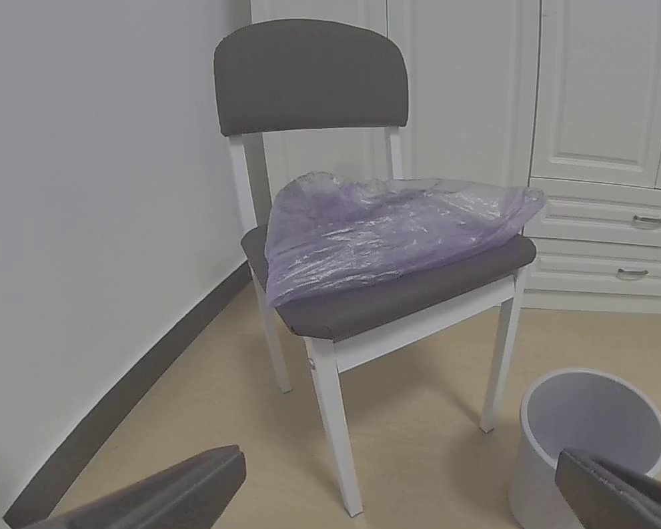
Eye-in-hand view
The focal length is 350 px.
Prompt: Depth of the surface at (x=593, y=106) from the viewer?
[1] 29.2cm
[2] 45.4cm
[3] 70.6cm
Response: [3] 70.6cm

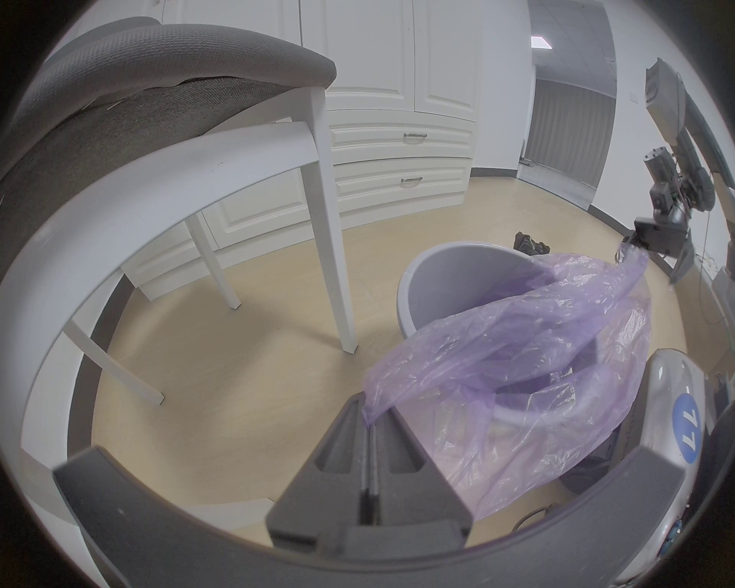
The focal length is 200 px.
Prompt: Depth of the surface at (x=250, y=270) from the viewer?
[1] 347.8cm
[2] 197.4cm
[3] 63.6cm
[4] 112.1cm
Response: [3] 63.6cm

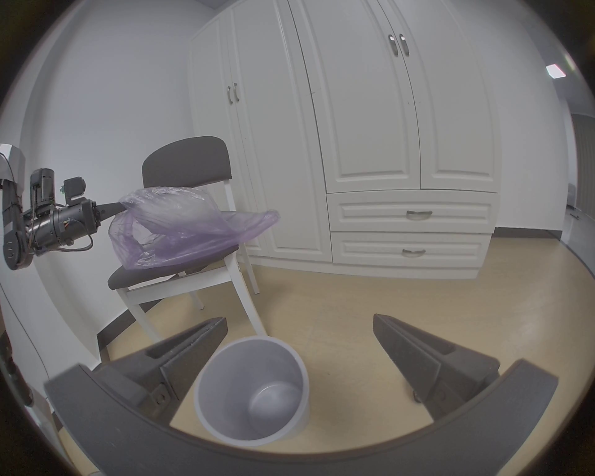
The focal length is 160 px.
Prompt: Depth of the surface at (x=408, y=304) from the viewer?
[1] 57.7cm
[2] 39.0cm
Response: [1] 57.7cm

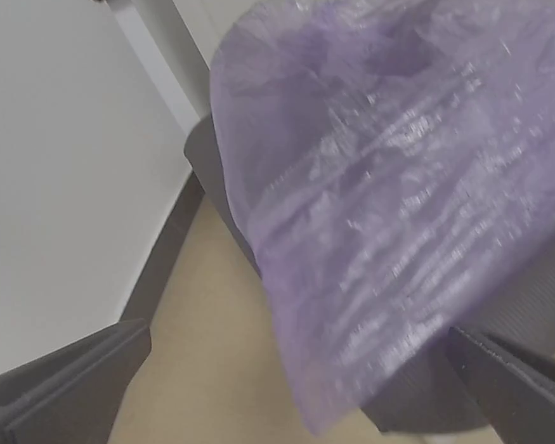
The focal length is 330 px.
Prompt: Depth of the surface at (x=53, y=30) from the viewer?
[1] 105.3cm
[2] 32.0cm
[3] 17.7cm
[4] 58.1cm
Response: [4] 58.1cm

